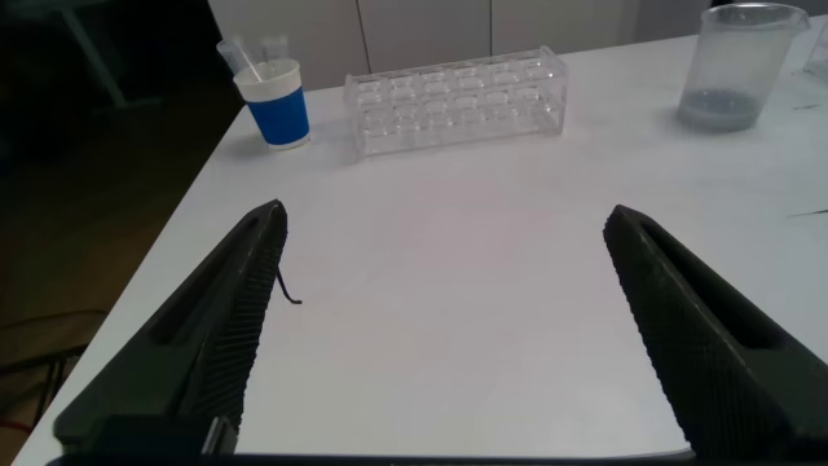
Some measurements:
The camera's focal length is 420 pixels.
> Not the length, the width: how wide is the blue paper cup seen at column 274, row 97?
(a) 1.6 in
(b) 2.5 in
(b)
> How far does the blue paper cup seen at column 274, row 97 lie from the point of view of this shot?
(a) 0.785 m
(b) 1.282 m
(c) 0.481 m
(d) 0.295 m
(c)
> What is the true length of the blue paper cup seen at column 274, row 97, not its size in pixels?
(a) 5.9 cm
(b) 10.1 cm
(b)
